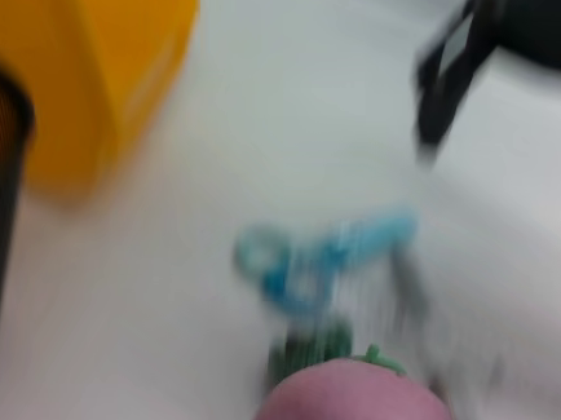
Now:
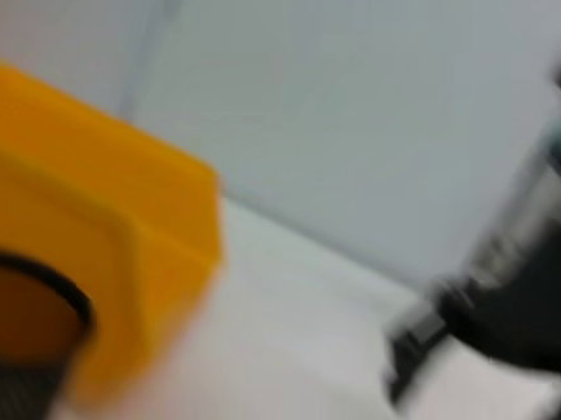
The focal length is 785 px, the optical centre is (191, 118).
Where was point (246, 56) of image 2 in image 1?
out of view
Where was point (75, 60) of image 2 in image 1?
out of view
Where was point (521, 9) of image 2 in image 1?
out of view
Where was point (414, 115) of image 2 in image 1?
out of view
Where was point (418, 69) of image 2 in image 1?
out of view
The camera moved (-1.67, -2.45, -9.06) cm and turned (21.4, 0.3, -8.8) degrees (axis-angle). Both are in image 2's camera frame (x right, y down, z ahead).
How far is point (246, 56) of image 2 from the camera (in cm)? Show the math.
Same point in image 1: out of view, so can't triangulate
Estimated depth ≈ 83.8 cm
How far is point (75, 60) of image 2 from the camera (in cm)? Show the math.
Same point in image 1: out of view, so can't triangulate
Estimated depth ≈ 70.0 cm
